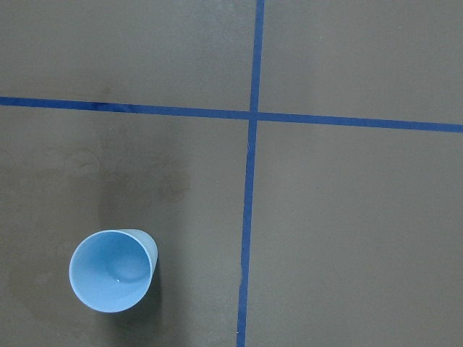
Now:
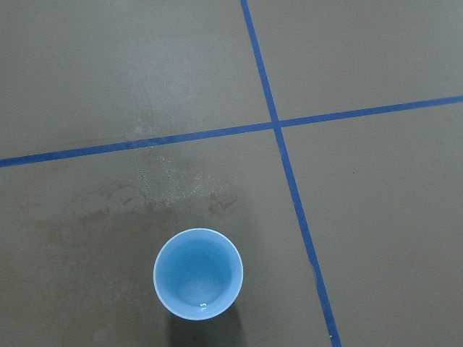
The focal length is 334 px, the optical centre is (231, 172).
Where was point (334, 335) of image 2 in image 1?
[241, 332]
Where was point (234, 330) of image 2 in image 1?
[154, 304]
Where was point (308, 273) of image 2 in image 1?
[236, 274]
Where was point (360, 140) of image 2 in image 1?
[339, 154]
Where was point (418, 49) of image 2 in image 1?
[457, 55]
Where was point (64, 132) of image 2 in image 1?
[34, 79]
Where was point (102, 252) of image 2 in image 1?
[52, 208]
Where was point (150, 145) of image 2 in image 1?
[116, 111]
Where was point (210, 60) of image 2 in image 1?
[203, 22]
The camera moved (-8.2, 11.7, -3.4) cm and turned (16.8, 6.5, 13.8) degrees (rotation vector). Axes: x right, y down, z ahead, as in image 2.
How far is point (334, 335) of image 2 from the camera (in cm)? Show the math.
Same point in image 1: (241, 332)
Lens distortion: small
Corrected for the turn = (241, 332) rotated by (-16.8, -6.5, -13.8) degrees = (261, 471)
Disparity in y = 471 - 335 = 136 px
Pixels from centre = 471 - 172 = 299 px
Depth = (focal length * move down - pixels from centre * move ahead) / disparity = (334 * 11.7 - 299 * (-3.4)) / 136 = (3907.8 - (-1016.6)) / 136 = 4924.4 / 136 = 36.2 cm
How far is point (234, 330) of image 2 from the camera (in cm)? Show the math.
Same point in image 1: (154, 304)
Lens distortion: small
Corrected for the turn = (154, 304) rotated by (-16.8, -6.5, -13.8) degrees = (149, 467)
Disparity in y = 467 - 330 = 137 px
Pixels from centre = 467 - 172 = 295 px
Depth = (focal length * move down - pixels from centre * move ahead) / disparity = (334 * 11.7 - 295 * (-3.4)) / 137 = (3907.8 - (-1003)) / 137 = 4910.8 / 137 = 35.8 cm
